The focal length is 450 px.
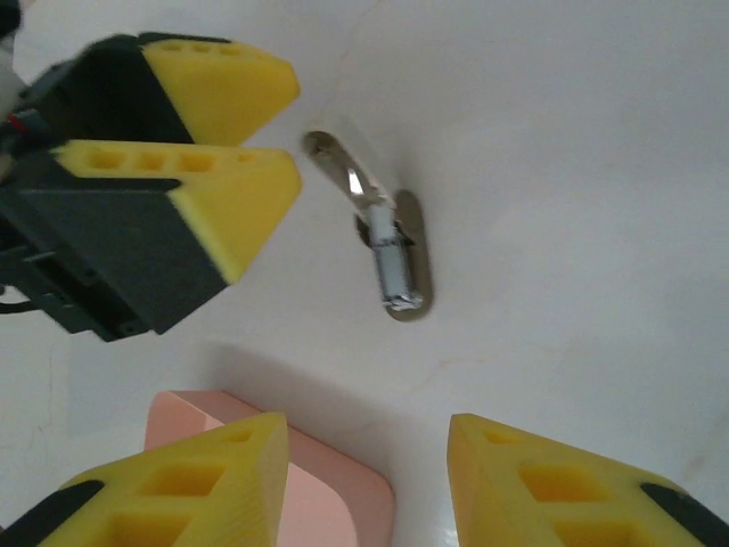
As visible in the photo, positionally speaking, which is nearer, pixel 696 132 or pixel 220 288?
pixel 220 288

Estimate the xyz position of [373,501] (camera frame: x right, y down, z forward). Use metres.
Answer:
(0.005, 0.112, 0.218)

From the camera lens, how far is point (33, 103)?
5.75 inches

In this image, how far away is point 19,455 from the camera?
555 mm

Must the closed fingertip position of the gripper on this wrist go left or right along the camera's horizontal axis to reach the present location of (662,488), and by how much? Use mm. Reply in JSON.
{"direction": "right", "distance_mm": 41}

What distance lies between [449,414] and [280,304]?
132 millimetres

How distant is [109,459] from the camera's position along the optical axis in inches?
16.49

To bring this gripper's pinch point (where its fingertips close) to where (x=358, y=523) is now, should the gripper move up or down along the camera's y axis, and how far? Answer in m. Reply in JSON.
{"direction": "down", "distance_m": 0.080}

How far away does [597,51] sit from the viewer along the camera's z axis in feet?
0.627

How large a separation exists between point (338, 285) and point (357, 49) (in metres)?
0.143

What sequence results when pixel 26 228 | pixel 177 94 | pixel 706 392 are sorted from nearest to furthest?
pixel 26 228 < pixel 706 392 < pixel 177 94

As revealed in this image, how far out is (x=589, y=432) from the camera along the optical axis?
0.605 feet

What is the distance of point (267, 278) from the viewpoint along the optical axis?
1.001ft

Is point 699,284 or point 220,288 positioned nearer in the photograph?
point 220,288

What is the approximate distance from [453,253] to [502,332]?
45 mm

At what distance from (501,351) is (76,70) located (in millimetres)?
211

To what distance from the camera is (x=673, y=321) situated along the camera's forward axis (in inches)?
6.68

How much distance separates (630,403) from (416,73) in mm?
191

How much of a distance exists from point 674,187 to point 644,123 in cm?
2.9

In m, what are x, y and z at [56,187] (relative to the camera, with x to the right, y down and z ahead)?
(-0.076, -0.021, 0.111)

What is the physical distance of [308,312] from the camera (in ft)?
0.922

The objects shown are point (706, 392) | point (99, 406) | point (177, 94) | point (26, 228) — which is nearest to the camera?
point (26, 228)

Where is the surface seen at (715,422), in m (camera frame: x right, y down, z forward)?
(0.128, 0.054, 0.161)

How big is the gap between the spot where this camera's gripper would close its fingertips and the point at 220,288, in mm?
69

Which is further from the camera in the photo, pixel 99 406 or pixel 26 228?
pixel 99 406

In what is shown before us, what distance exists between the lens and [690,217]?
0.553ft

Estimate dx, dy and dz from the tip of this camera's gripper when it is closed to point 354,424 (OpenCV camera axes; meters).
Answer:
(-0.006, 0.052, 0.161)
